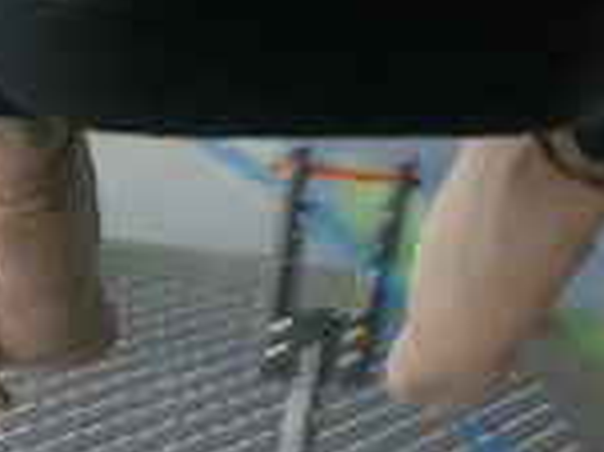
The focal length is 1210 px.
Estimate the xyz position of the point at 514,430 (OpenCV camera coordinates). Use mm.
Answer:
(101, 98, 591)

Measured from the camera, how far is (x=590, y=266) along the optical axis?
0.87 metres

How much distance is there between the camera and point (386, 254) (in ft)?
1.05

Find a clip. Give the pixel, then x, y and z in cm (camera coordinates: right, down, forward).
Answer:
(322, 334), at (0.5, 2.8, 32.0)

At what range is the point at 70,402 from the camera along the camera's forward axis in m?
0.52

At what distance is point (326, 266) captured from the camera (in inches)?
30.18

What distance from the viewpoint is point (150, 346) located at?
1.936 ft

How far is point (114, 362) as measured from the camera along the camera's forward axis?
0.56 metres

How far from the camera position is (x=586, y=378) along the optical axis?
2.231 feet

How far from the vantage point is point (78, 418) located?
0.50m
